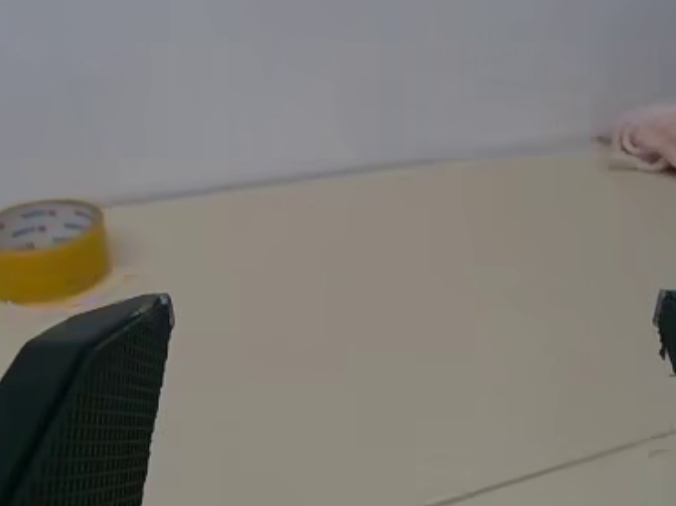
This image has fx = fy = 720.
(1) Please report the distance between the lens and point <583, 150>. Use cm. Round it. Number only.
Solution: 76
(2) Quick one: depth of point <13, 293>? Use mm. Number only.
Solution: 484
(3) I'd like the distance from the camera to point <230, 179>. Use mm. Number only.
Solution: 658
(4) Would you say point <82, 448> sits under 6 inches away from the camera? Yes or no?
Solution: yes
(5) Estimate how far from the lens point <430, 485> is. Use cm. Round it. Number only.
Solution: 34
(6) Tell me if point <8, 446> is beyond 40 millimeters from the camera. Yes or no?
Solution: yes
